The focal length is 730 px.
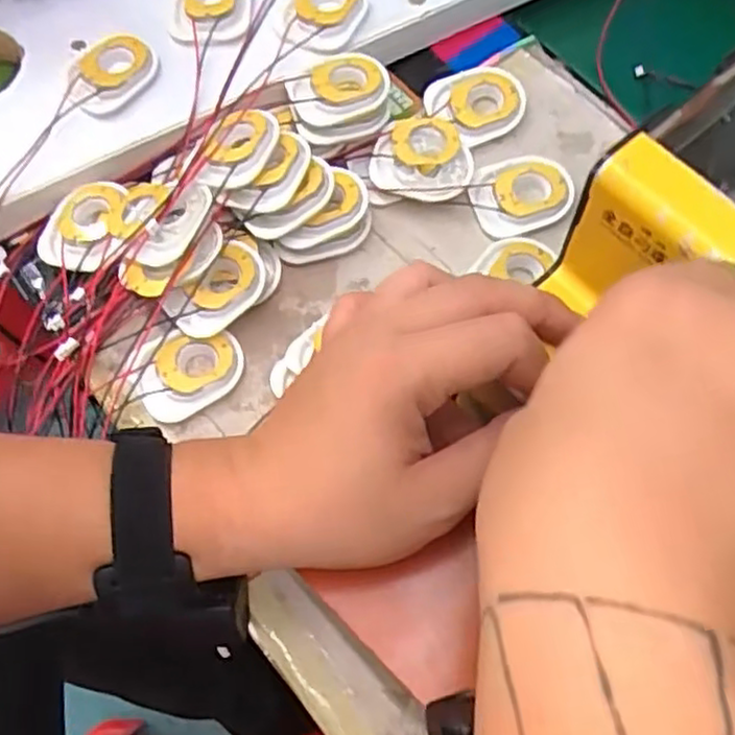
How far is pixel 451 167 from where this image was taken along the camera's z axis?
42.9 cm

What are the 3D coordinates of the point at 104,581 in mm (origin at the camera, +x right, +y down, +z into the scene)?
(-97, 79, 265)

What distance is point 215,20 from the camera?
1.468 ft

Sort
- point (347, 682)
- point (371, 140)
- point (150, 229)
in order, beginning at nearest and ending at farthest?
point (347, 682) → point (150, 229) → point (371, 140)

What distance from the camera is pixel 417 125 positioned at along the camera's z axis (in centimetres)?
44.0

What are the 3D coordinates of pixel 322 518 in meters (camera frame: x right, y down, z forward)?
(-0.016, 0.055, 0.262)

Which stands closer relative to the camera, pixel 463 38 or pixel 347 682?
pixel 347 682

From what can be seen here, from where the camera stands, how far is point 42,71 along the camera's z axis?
17.48 inches

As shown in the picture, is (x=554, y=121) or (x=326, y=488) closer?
(x=326, y=488)

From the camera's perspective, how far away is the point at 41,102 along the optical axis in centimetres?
43.5

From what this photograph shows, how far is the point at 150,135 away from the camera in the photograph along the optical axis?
0.433m

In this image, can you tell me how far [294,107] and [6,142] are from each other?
169mm

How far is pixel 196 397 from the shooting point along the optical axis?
0.378 meters

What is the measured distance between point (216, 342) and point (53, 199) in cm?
13.7

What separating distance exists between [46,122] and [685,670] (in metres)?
0.428

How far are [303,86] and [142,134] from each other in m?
0.098

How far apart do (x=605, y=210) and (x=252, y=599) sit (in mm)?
227

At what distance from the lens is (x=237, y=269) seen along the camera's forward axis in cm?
40.1

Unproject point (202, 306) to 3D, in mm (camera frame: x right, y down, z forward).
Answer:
(-88, -32, 391)

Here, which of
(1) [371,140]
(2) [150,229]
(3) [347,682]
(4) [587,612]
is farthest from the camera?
(1) [371,140]

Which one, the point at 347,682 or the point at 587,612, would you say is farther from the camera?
the point at 347,682

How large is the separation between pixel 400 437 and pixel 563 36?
0.382 meters

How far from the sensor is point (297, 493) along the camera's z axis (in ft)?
0.870
